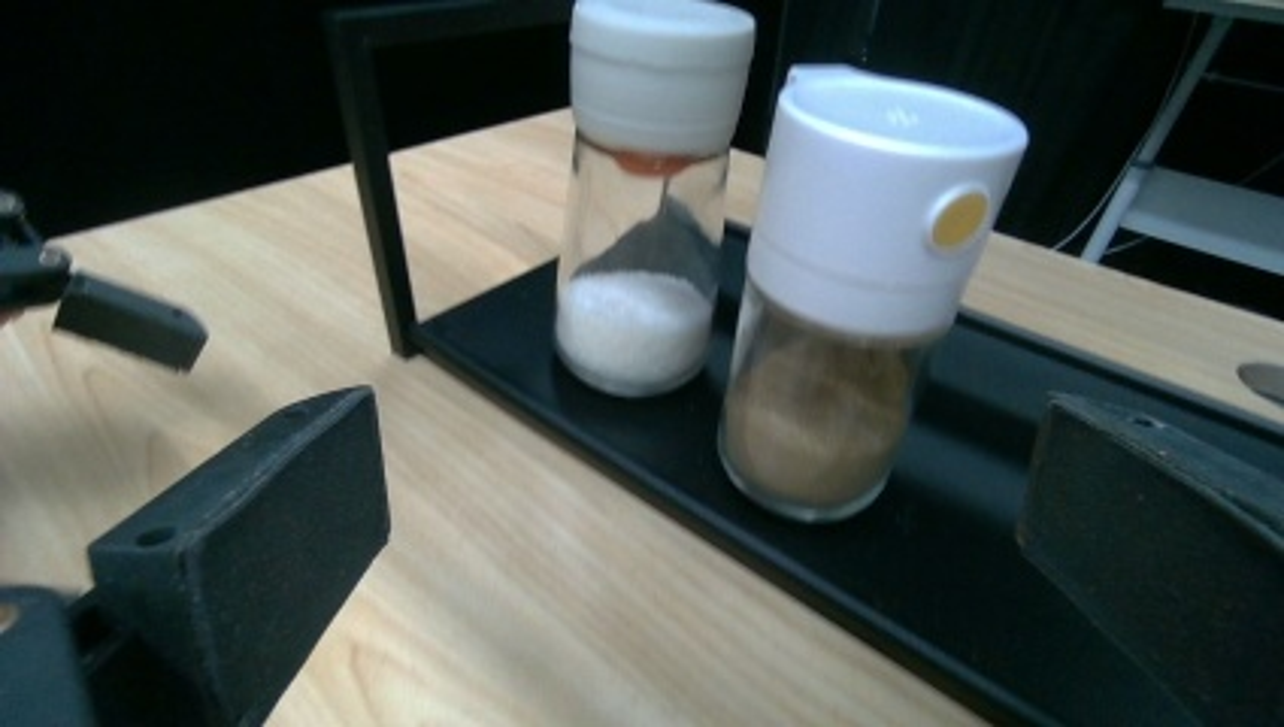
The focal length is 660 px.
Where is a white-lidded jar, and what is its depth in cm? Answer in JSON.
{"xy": [661, 53], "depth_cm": 18.5}
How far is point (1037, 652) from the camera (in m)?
0.188
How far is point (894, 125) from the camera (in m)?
0.151
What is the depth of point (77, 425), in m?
0.244
